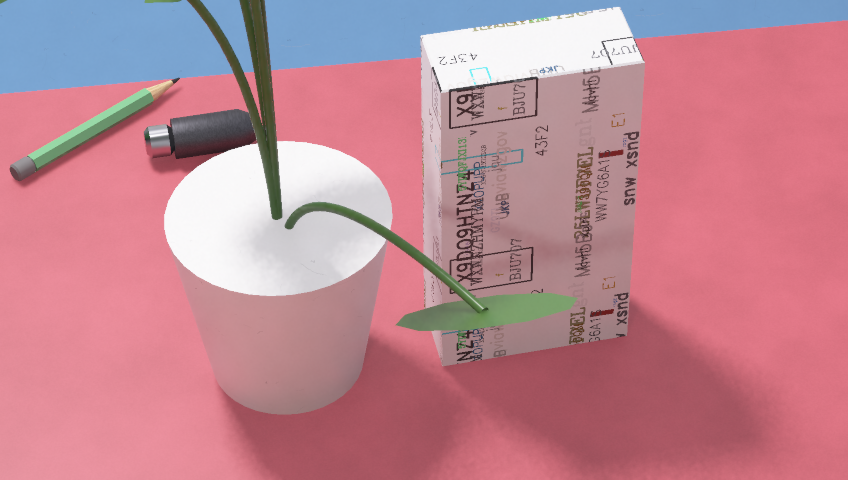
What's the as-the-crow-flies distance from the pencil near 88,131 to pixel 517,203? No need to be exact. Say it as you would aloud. Twenty-seven centimetres
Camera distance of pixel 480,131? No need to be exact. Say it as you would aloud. One hundred four centimetres
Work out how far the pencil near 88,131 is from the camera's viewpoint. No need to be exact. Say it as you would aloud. One hundred twenty-four centimetres
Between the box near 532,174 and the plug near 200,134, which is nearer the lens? The box
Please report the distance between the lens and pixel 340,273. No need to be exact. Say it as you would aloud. One hundred five centimetres
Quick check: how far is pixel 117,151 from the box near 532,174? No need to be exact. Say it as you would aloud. Twenty-seven centimetres
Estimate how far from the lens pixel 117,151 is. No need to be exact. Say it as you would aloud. One hundred twenty-four centimetres
